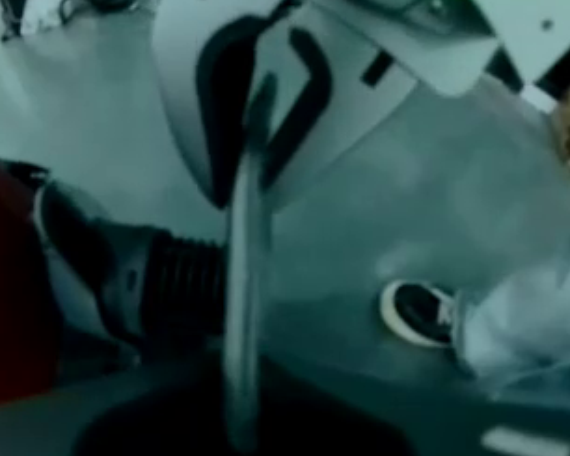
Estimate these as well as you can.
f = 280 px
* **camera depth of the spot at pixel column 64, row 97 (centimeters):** 70.2
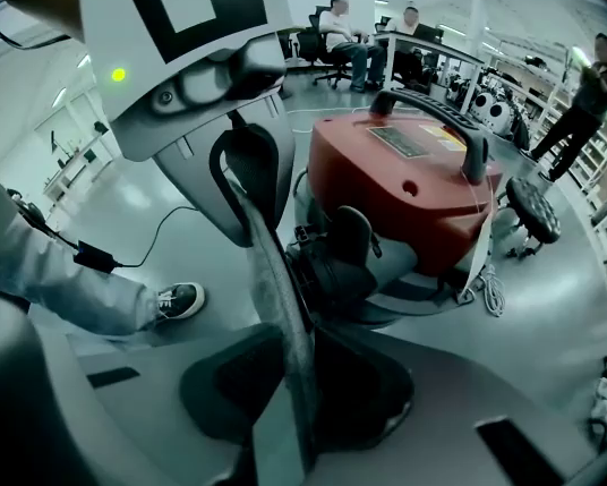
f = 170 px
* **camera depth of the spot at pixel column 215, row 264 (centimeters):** 53.1
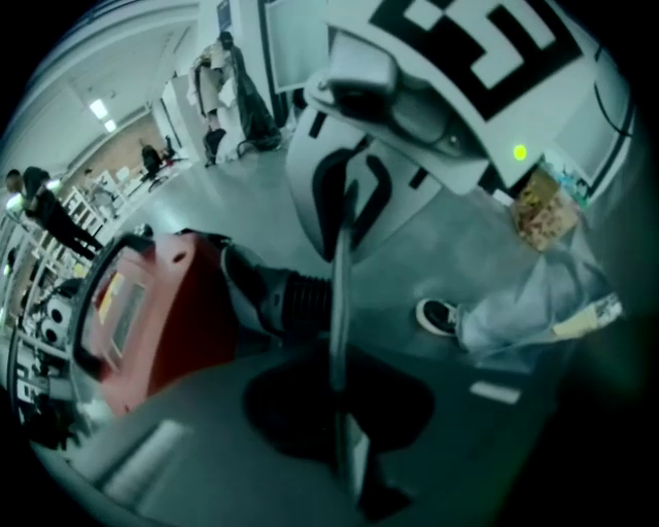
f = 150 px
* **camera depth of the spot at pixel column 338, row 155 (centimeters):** 9.4
